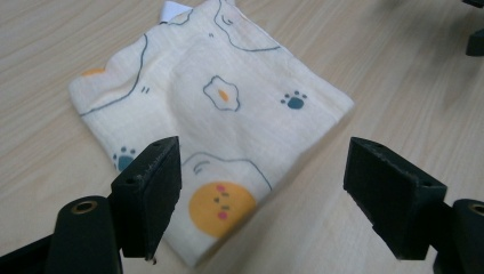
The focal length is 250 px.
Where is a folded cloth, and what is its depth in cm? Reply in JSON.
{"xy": [211, 114], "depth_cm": 16.4}
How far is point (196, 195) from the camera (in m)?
0.142
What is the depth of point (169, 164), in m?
0.087
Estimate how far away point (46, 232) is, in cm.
13.7
